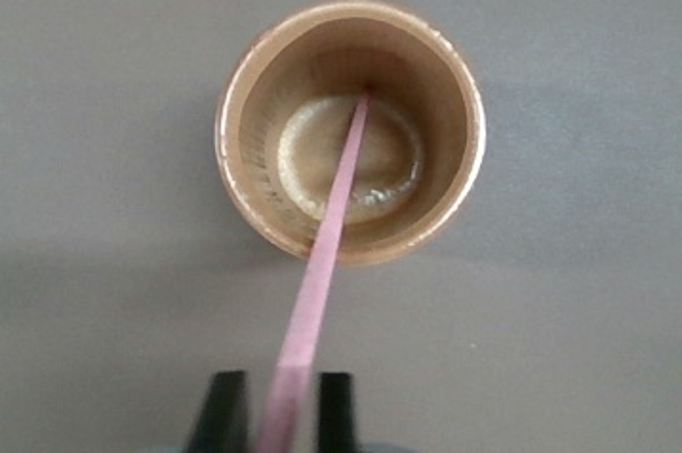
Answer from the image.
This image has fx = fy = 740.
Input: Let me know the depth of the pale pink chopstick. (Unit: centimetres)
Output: Approx. 15.9 cm.
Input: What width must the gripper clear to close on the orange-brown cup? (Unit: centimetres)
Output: Approx. 7.9 cm.
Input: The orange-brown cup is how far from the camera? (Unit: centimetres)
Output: Approx. 24.1 cm.
